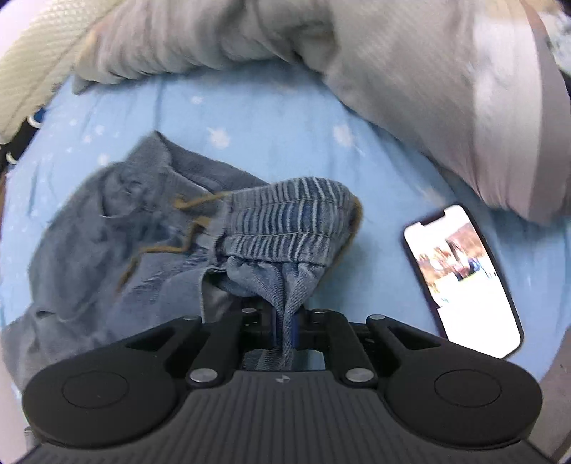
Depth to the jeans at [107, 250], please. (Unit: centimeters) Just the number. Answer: 28.6
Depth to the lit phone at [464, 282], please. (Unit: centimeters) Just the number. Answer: 17.9
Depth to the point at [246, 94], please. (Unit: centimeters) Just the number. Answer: 33.3
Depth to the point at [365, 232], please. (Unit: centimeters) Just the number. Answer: 22.8
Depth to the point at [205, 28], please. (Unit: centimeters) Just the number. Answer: 24.4
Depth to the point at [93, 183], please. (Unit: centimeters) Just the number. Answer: 30.3
